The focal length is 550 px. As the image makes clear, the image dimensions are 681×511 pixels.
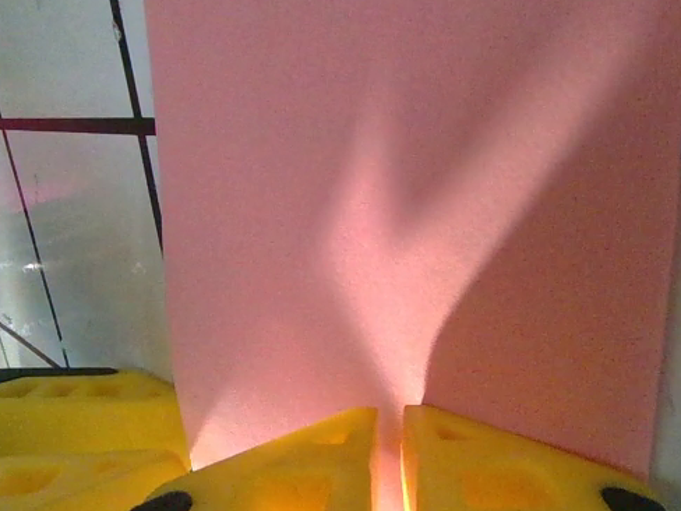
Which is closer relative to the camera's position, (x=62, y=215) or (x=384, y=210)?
(x=384, y=210)

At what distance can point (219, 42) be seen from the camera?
0.098 metres

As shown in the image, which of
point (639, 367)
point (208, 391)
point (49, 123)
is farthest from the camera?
point (49, 123)

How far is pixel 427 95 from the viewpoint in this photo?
71 millimetres

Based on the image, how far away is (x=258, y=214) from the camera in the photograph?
105 mm

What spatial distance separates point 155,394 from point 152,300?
2.5 centimetres

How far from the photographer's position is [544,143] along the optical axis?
6.2 cm

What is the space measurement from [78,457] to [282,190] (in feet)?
0.241

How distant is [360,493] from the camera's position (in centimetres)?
6.5

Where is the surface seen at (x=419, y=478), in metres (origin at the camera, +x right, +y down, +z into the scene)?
(0.010, 0.027, 0.067)

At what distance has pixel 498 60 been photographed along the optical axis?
63mm

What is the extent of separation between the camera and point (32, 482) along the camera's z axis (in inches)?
4.59

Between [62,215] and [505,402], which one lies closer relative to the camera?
[505,402]

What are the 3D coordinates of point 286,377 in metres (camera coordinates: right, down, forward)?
(-0.011, 0.025, 0.115)

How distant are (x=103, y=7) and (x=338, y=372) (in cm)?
9.5

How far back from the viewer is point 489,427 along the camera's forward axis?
7.9cm

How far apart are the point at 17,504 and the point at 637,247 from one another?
11.1 cm

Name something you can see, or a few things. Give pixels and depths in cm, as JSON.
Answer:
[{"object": "sheet", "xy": [409, 141], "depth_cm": 7.5}]
